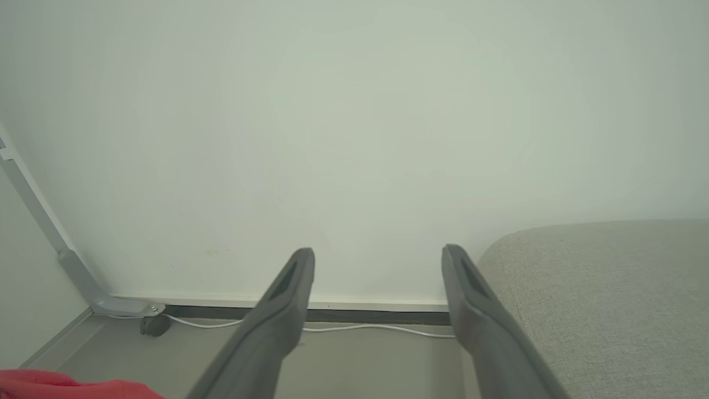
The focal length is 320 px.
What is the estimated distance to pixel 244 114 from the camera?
600 mm

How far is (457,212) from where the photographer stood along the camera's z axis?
0.608 meters

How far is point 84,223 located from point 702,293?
44.28 inches

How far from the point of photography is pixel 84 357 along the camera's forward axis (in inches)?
31.17

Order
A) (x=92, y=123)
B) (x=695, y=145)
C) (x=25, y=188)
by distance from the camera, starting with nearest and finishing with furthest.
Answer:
(x=695, y=145), (x=92, y=123), (x=25, y=188)

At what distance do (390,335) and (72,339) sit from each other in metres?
0.828

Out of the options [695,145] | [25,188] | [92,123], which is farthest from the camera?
[25,188]

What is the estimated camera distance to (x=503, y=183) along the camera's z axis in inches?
22.22

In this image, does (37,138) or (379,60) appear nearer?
(379,60)

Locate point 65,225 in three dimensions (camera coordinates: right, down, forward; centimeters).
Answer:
(-72.6, 6.7, 80.8)

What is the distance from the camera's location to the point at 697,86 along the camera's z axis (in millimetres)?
438

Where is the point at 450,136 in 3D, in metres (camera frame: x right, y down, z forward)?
(0.164, -0.108, 0.549)

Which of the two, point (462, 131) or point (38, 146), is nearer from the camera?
point (462, 131)

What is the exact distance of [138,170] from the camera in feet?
2.288

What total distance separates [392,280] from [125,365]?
0.681 meters

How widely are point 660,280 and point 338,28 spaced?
0.525 metres

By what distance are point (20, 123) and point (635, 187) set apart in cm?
122.6

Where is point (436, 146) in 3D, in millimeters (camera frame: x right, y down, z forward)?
(143, -93, 560)

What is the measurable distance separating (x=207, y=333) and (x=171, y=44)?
0.662 metres

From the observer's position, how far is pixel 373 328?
2.489 feet

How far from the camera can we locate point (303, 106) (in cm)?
57.4

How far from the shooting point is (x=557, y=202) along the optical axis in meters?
0.561
